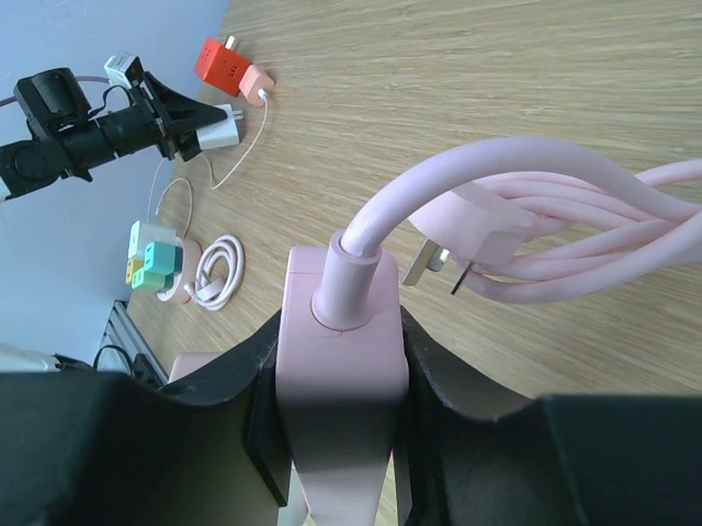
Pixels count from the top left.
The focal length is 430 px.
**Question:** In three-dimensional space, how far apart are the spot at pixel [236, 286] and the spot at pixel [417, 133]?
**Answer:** about 298mm

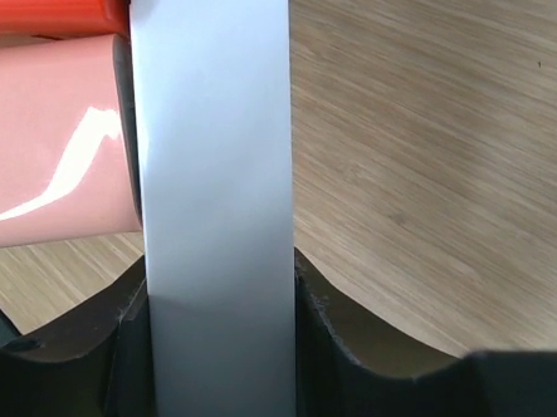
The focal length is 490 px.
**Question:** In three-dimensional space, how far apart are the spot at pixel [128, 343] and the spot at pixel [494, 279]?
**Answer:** about 204mm

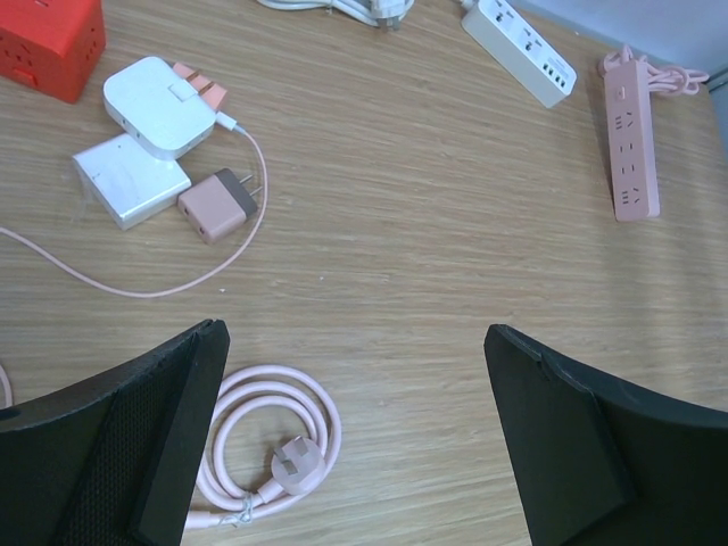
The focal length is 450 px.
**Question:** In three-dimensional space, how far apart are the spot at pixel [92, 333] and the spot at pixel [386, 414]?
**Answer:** about 231mm

